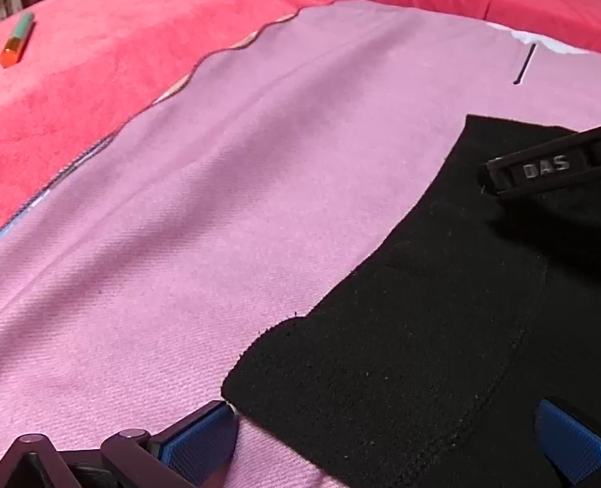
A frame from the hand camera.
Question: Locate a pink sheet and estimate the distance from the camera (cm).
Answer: (243,220), 23.3 cm

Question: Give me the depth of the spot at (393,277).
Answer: Approx. 19.6 cm.

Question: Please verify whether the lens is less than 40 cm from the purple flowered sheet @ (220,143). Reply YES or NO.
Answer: Can't see any purple flowered sheet.

